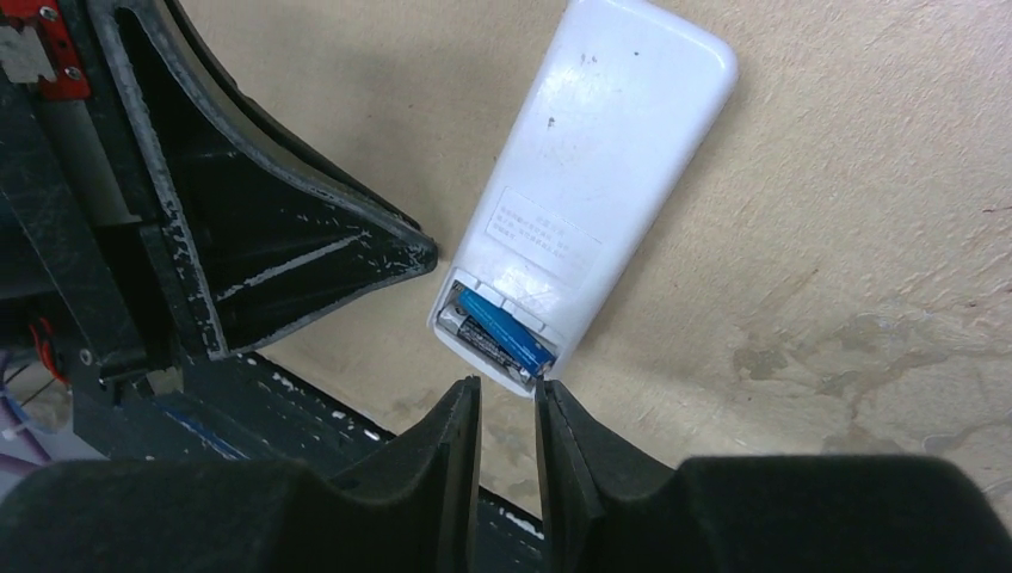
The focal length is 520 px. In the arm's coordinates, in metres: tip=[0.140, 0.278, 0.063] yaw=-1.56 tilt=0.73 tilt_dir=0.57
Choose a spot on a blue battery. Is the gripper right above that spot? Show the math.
Blue battery: pixel (508, 336)
Where the gripper would land: (550, 352)
Gap right in the image ~ -0.015 m
Gap up in the image ~ 0.004 m
Image right, in the arm's axes = (cos(yaw), sin(yaw)) = (cos(-1.56), sin(-1.56)) = (0.011, -1.000)
Image up, in the arm's axes = (-sin(yaw), cos(yaw)) = (1.000, 0.011)
Move = gap right * image right + gap up * image up = -0.015 * (0.011, -1.000) + 0.004 * (1.000, 0.011) = (0.004, 0.015) m
Target = tip + move = (0.140, 0.278) + (0.004, 0.015) = (0.144, 0.293) m
Length of the move = sqrt(0.004**2 + 0.015**2) = 0.016 m
Lined up (within 0.02 m)? 0.016 < 0.02, so yes
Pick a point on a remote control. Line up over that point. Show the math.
Remote control: pixel (597, 167)
Where the gripper would land: (550, 352)
Gap right in the image ~ 0.015 m
Gap up in the image ~ 0.061 m
Image right, in the arm's axes = (cos(yaw), sin(yaw)) = (cos(-1.56), sin(-1.56)) = (0.011, -1.000)
Image up, in the arm's axes = (-sin(yaw), cos(yaw)) = (1.000, 0.011)
Move = gap right * image right + gap up * image up = 0.015 * (0.011, -1.000) + 0.061 * (1.000, 0.011) = (0.061, -0.014) m
Target = tip + move = (0.140, 0.278) + (0.061, -0.014) = (0.201, 0.264) m
Length of the move = sqrt(0.061**2 + (-0.014)**2) = 0.063 m
Lined up already (within 0.02 m)? 0.063 >= 0.02, so no
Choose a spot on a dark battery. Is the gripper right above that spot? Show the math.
Dark battery: pixel (469, 333)
Where the gripper would land: (550, 352)
Gap right in the image ~ -0.034 m
Gap up in the image ~ 0.001 m
Image right, in the arm's axes = (cos(yaw), sin(yaw)) = (cos(-1.56), sin(-1.56)) = (0.011, -1.000)
Image up, in the arm's axes = (-sin(yaw), cos(yaw)) = (1.000, 0.011)
Move = gap right * image right + gap up * image up = -0.034 * (0.011, -1.000) + 0.001 * (1.000, 0.011) = (0.001, 0.034) m
Target = tip + move = (0.140, 0.278) + (0.001, 0.034) = (0.141, 0.312) m
Length of the move = sqrt(0.001**2 + 0.034**2) = 0.034 m
Lined up (within 0.02 m)? 0.034 >= 0.02, so no
